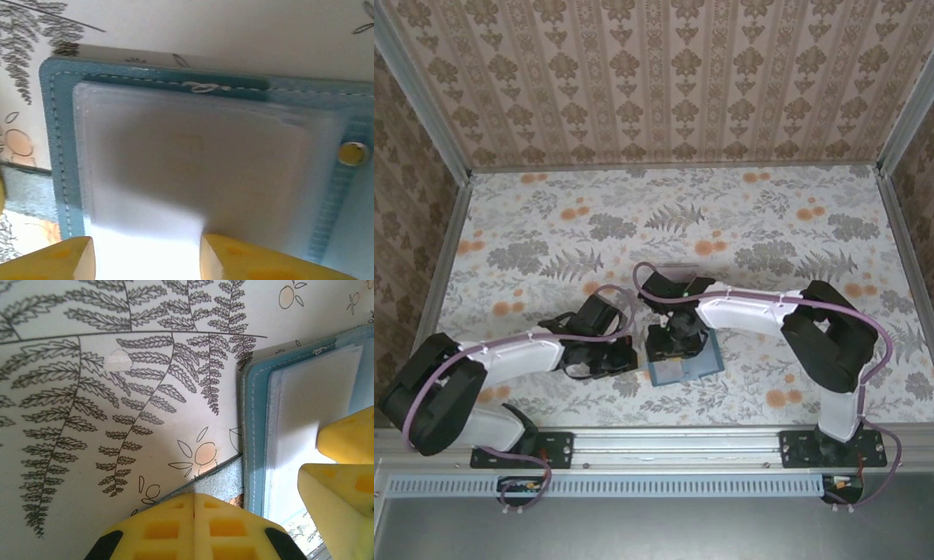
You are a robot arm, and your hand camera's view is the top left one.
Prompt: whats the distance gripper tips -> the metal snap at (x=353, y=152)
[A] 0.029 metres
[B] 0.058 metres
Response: B

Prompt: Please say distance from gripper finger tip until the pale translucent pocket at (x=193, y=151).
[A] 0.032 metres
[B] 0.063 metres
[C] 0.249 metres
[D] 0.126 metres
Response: A

